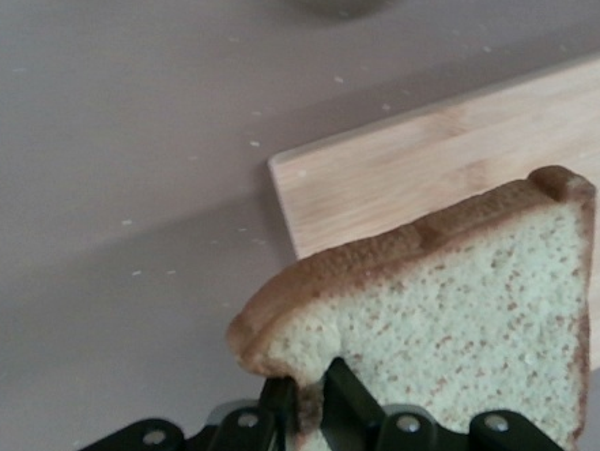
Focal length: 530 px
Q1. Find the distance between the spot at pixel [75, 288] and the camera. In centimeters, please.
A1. 28.6 cm

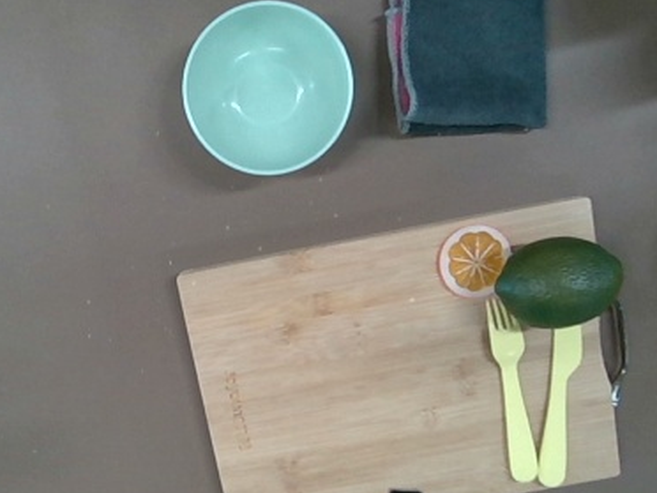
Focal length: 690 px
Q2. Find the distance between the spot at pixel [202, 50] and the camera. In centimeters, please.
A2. 47.8 cm

